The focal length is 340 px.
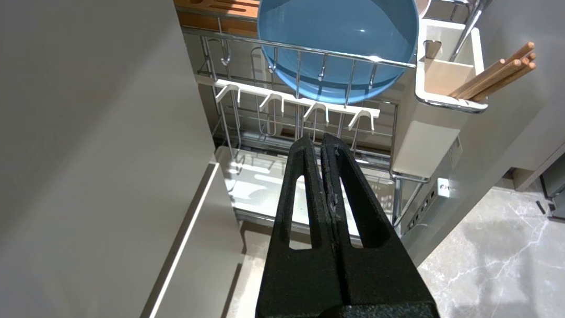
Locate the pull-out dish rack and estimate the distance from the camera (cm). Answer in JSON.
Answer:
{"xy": [297, 104], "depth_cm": 51.5}

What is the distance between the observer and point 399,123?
0.485 meters

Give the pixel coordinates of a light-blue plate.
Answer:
(337,36)

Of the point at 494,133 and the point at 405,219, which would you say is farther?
the point at 405,219

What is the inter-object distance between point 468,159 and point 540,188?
0.756 metres

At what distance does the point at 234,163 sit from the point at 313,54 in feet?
1.544

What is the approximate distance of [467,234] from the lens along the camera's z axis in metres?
0.900

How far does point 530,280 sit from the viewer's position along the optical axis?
2.687 feet

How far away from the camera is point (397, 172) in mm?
499

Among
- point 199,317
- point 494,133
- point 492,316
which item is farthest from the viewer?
point 492,316

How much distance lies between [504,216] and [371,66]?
0.768 metres

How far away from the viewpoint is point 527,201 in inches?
37.81

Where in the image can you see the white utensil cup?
[447,85]

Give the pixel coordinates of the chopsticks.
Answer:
[502,72]

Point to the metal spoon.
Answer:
(473, 12)

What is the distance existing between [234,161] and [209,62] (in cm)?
38.7

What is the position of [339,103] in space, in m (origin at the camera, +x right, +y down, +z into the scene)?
(0.082, -0.080, 0.490)

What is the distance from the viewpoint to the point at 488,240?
890 mm

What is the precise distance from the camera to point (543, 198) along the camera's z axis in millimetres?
965

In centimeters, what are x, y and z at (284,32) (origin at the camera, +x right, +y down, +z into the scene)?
(0.3, -16.3, 44.4)

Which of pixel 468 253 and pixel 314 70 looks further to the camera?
pixel 468 253

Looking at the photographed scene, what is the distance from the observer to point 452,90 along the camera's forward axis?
0.379 m
